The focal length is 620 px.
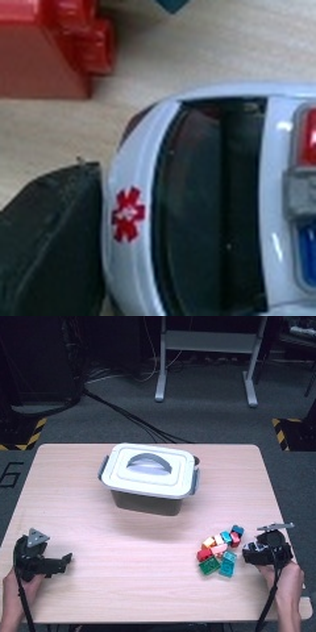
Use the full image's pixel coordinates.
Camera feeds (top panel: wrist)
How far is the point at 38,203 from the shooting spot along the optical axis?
8.0 centimetres

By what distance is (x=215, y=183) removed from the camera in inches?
2.90

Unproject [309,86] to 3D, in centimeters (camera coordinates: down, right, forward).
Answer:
(-0.8, 1.7, 6.9)

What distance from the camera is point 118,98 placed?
120 mm

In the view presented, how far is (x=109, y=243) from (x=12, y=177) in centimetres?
4.1

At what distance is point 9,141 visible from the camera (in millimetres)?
120

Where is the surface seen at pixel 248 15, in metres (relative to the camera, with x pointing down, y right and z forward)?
(-0.028, 0.018, 0.121)

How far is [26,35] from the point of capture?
0.307ft

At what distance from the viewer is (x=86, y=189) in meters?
0.084

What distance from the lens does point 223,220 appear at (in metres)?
0.072

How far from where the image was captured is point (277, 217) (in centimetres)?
6.3

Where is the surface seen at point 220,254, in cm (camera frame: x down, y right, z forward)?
(1.1, 0.7, 7.1)

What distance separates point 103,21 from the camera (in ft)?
0.366
